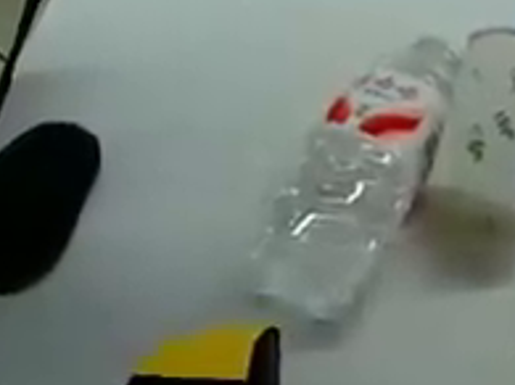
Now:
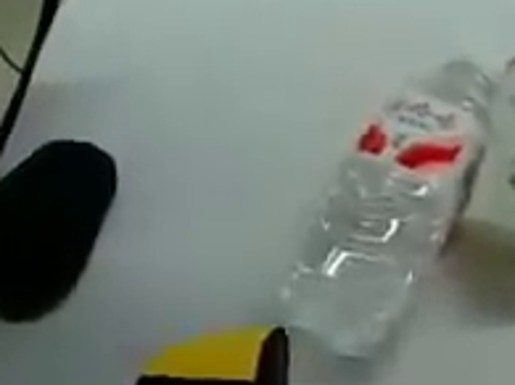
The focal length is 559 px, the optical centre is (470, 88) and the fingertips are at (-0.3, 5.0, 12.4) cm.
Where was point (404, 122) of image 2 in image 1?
[370, 94]
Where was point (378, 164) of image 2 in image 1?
[344, 133]
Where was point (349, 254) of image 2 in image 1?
[315, 215]
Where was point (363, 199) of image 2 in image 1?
[331, 167]
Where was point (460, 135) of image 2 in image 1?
[422, 106]
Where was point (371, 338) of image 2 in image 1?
[338, 301]
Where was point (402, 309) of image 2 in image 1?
[368, 273]
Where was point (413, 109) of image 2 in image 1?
[379, 83]
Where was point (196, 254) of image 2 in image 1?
[174, 225]
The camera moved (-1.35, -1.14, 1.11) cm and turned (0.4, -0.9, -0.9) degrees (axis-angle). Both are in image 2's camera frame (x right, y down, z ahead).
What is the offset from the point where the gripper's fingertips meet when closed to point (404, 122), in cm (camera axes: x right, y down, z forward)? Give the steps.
In image 1: (370, 94)
Lens distortion: small
With the camera's turn undone = (370, 94) rotated by (-0.4, 0.9, 0.9) degrees = (379, 96)
Parallax in y = 96 − 122 = -26 px
Pixels from centre = 96 − 88 = 8 px
Depth = (focal length × move down − pixels from centre × move ahead) ÷ parallax = (559 × (-1.14) − 8 × 1.11) ÷ (-26) = (-637.26 − 8.88) ÷ (-26) = -646.14 ÷ (-26) = 24.9 cm
Right of the camera = (x − centre x) × depth ÷ focal length = (404 − 470) × 24.9 ÷ 559 = -2.9 cm
Down from the camera = (y − centre y) × depth ÷ focal length = (122 − 88) × 24.9 ÷ 559 = 1.5 cm
From the fingertips = (right, down, depth) − fingertips = (-2.9, 1.5, 24.9) − (-0.3, 5.0, 12.4) = (-2.6, -3.5, 12.5) cm
Between the fingers? no
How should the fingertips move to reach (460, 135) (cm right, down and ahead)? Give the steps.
In image 1: (422, 106)
Lens distortion: small
With the camera's turn undone = (422, 106) rotated by (-0.4, 0.9, 0.9) degrees = (431, 109)
Parallax in x = 431 − 460 = -29 px
Pixels from centre = 431 − 470 = -39 px
Depth = (focal length × move right − pixels from centre × move ahead) ÷ parallax = (559 × (-1.35) − (-39) × 1.11) ÷ (-29) = (-754.65 − (-43.29)) ÷ (-29) = -711.36 ÷ (-29) = 24.5 cm
Right of the camera = (x − centre x) × depth ÷ focal length = (460 − 470) × 24.5 ÷ 559 = -0.4 cm
Down from the camera = (y − centre y) × depth ÷ focal length = (135 − 88) × 24.5 ÷ 559 = 2.1 cm
From the fingertips = (right, down, depth) − fingertips = (-0.4, 2.1, 24.5) − (-0.3, 5.0, 12.4) = (-0.1, -2.9, 12.1) cm
Between the fingers? no
